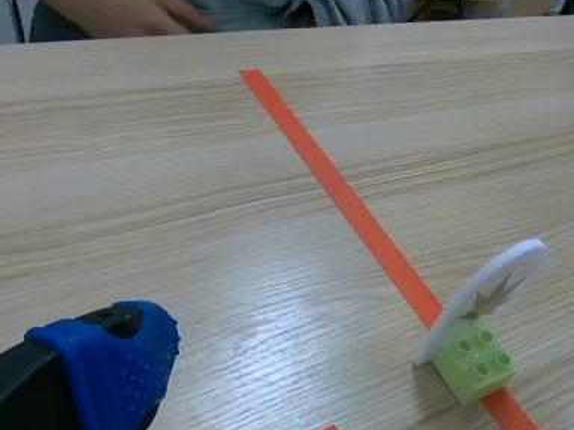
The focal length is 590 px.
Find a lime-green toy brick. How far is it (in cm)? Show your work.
Position in the image: (473, 365)
Opposite edges: (448, 335), (493, 389)
Apparent span = sqrt((493 - 448)^2 + (389 - 335)^2) = 70 px
True span: about 3.7 cm
Depth = focal length * true span / apparent span = 590 * 3.7 / 70 = 31.2 cm
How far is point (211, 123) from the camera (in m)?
0.428
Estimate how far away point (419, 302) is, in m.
0.359
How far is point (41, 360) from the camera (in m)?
0.081
